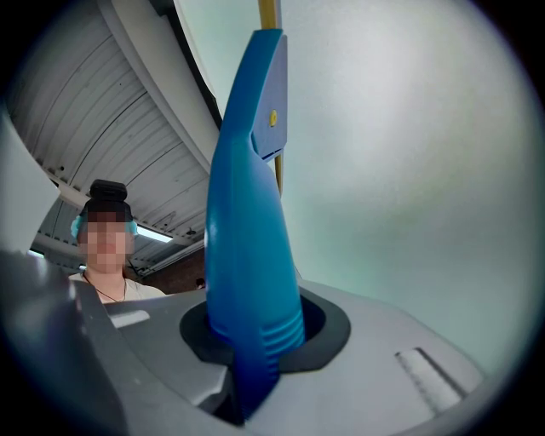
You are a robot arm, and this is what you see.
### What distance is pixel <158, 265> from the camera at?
286.6 cm

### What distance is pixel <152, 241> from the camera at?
245.6 cm

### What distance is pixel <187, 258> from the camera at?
318.4 cm

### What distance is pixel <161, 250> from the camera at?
297.2 cm

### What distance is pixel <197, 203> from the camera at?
234.0 cm

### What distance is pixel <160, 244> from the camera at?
273.6 cm

